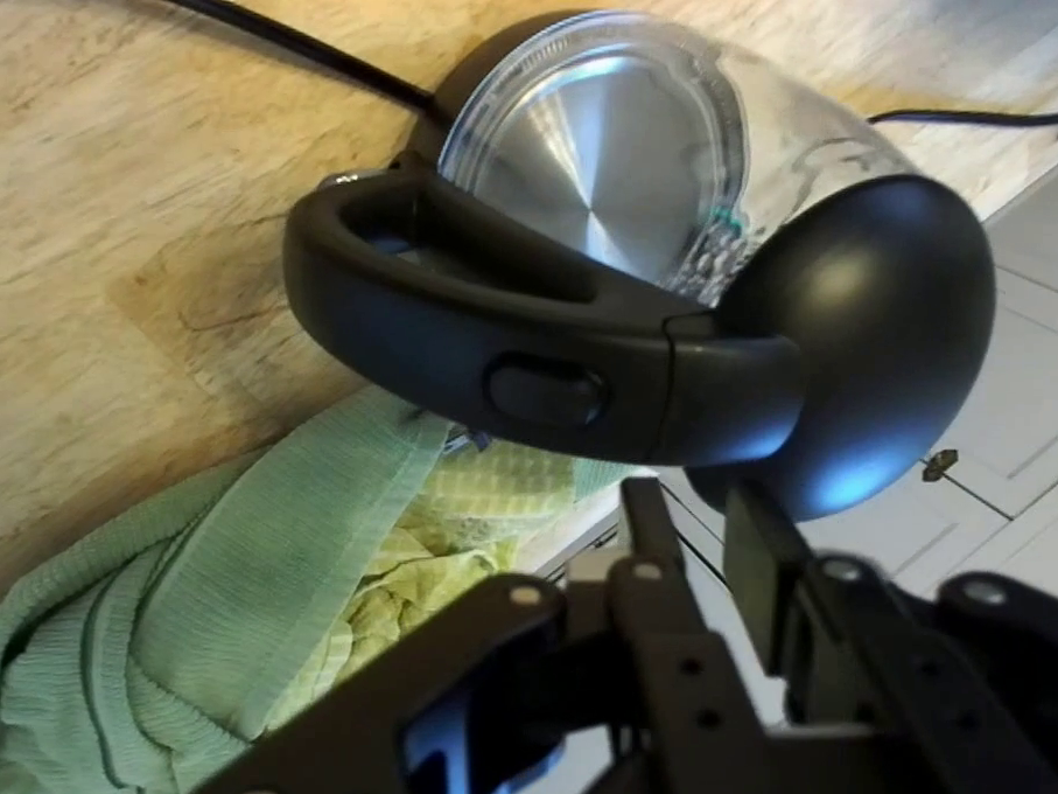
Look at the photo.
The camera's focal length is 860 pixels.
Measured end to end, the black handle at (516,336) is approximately 5.9 inches.
